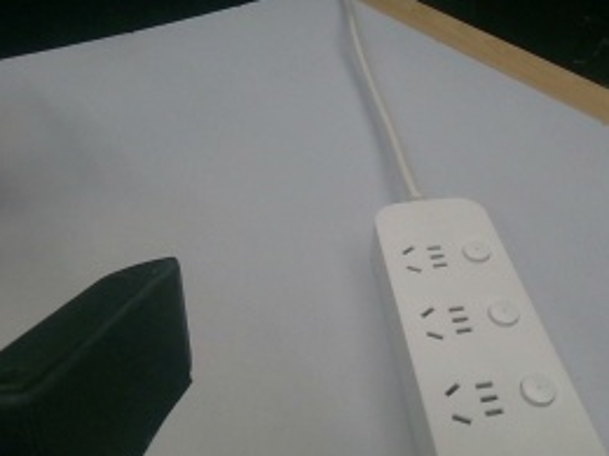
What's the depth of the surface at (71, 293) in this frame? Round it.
approx. 30 centimetres
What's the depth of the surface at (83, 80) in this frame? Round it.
approx. 48 centimetres
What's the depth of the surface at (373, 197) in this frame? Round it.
approx. 35 centimetres
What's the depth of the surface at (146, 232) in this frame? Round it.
approx. 33 centimetres
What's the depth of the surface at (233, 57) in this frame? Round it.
approx. 51 centimetres
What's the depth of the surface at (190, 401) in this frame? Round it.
approx. 25 centimetres
